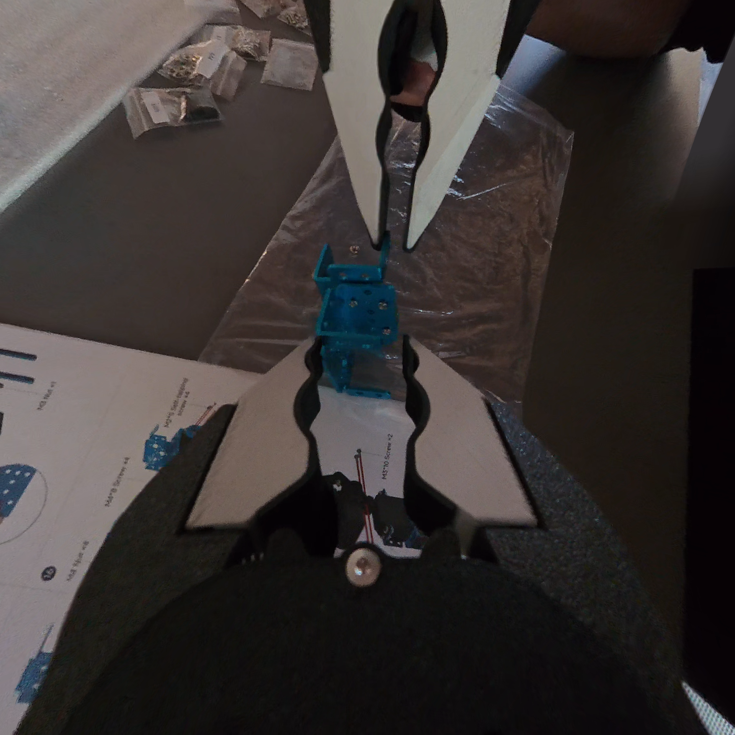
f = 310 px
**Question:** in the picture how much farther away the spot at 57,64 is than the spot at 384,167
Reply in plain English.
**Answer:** The additional distance from the camera to the spot at 57,64, beyond the spot at 384,167, is 0.091 metres.

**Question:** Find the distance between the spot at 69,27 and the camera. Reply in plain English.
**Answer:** The spot at 69,27 lies at roughly 0.229 metres from the camera.

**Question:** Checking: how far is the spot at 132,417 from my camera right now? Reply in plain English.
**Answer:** The spot at 132,417 lies at roughly 0.152 metres from the camera.

